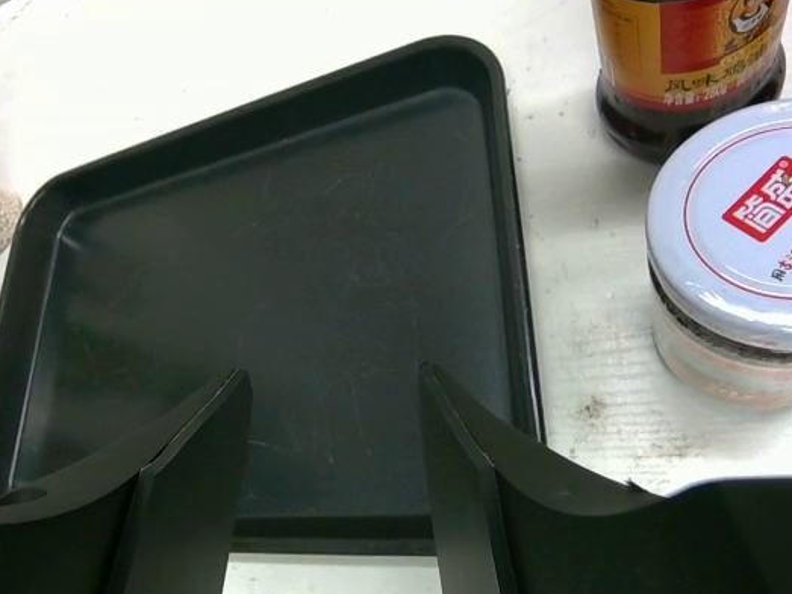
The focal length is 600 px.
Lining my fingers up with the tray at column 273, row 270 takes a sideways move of 3.7 cm left.
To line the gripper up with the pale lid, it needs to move 10.0 cm right.
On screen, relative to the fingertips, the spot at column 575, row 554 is lower.
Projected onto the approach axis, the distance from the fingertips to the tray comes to 14.2 cm.
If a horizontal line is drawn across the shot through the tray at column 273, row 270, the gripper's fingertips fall below it.
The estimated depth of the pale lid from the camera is 13.9 cm.
